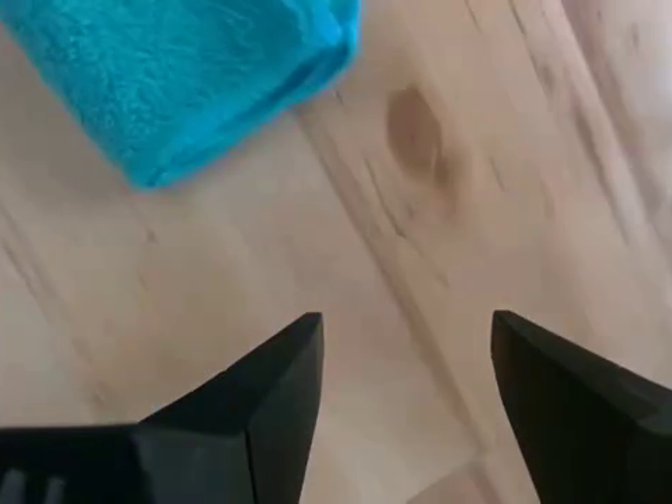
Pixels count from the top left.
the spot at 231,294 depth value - 132mm.
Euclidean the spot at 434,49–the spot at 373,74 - 22mm.
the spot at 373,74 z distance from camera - 136mm.
